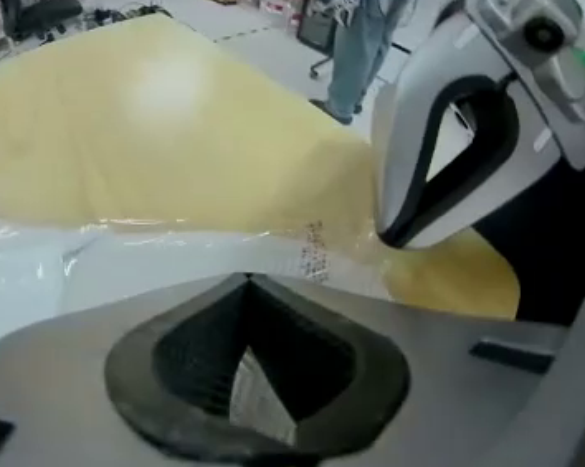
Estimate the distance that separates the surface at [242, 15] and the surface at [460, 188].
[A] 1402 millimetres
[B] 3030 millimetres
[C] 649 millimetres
[B] 3030 millimetres
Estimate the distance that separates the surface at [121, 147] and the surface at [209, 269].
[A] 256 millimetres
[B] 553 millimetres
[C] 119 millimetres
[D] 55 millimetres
[C] 119 millimetres
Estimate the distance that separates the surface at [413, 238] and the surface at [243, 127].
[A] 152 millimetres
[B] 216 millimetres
[A] 152 millimetres
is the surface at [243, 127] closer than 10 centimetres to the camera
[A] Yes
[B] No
[B] No
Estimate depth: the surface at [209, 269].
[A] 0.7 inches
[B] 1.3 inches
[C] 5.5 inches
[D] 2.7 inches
[C] 5.5 inches
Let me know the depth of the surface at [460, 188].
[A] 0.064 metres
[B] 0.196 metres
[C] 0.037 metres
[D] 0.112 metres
[D] 0.112 metres
